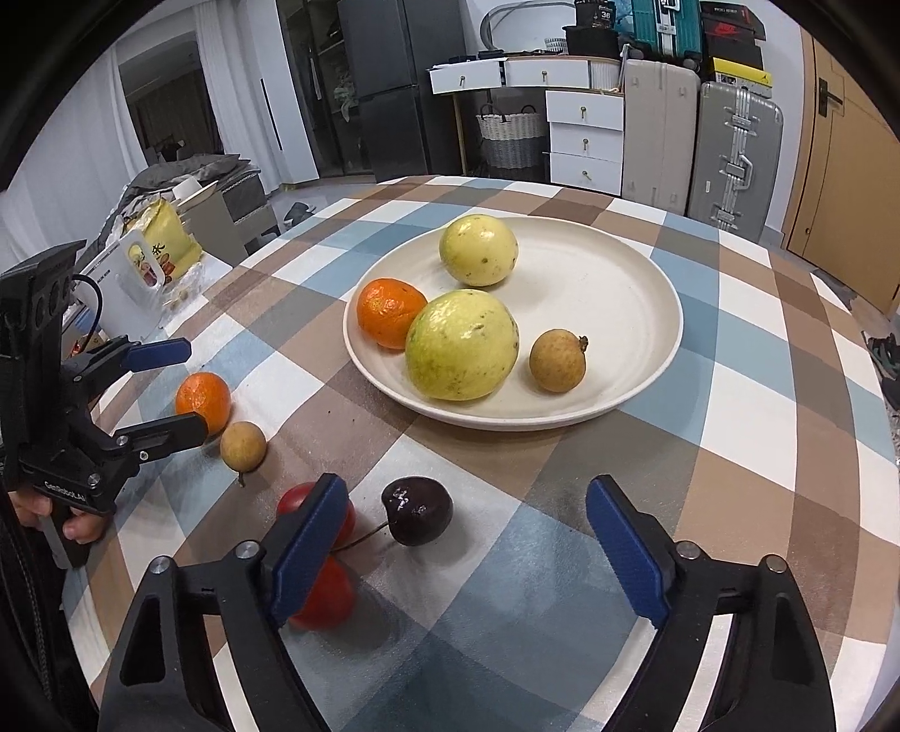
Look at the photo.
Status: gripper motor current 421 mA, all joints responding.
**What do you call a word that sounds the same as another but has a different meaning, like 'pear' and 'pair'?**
Such a word is called a homophone.

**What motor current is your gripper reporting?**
421 mA

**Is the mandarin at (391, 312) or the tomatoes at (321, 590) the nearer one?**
the tomatoes

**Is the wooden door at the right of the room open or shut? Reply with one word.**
Shut

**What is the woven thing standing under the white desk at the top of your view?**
It's a wicker basket with handles.

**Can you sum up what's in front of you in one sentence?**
A table with a checked cloth holds a plate of fruit and some loose fruit, with two grippers in view and suitcases and drawers in the room behind.

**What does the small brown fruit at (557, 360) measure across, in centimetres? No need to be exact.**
3 centimeters

